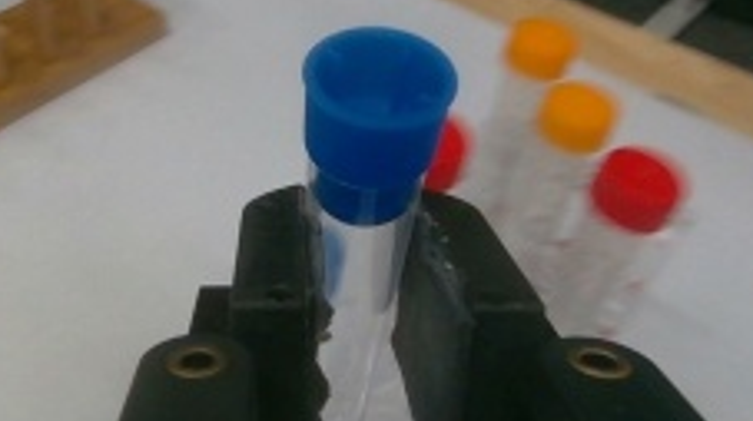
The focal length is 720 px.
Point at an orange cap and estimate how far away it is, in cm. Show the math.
Pixel: (542, 48)
Opposite edges: (513, 34), (569, 62)
Apparent span = √((569 − 513)² + (62 − 34)²) = 63 px
Real span ≈ 1.9 cm
Distance = focal length × real span ÷ apparent span = 720 × 1.9 ÷ 63 = 21.7 cm
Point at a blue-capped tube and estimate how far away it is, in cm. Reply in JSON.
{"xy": [379, 77], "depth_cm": 6.8}
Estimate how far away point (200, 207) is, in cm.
33.0
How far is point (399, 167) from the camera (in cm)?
6.9
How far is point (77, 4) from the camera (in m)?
0.374
